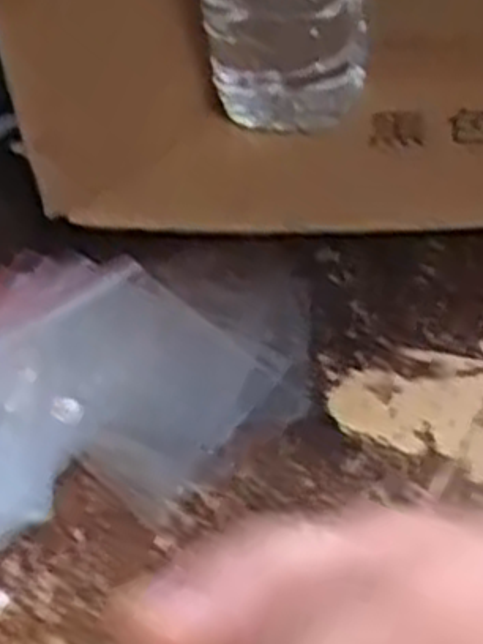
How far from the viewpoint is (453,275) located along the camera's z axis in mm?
439

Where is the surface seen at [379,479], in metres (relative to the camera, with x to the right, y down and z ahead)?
(0.045, 0.051, 0.379)

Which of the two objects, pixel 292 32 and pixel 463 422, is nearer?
pixel 463 422

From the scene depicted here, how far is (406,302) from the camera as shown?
43.4 centimetres

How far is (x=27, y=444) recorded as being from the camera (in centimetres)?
39.3

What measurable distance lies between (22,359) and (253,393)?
0.082m

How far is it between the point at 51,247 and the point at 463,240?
16.4 cm

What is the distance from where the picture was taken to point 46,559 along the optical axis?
37.5 centimetres

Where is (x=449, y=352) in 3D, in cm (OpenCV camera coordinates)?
(7.5, 1.1, 41.3)

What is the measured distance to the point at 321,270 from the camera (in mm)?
450

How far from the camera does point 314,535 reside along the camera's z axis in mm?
172

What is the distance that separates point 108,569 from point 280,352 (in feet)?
0.332

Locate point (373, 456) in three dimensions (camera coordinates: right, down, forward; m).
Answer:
(0.044, 0.045, 0.385)

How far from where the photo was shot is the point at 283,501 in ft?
1.250

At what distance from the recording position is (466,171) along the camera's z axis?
1.547 feet

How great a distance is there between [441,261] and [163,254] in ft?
0.358

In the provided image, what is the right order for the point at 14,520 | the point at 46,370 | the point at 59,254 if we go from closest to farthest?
1. the point at 14,520
2. the point at 46,370
3. the point at 59,254

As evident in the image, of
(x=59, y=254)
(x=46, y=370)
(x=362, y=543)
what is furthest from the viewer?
(x=59, y=254)

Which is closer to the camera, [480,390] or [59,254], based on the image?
[480,390]

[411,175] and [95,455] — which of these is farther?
[411,175]

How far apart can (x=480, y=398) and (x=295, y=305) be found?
0.081 metres

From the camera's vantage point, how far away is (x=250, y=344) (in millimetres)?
429

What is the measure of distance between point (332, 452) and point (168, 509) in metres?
0.057
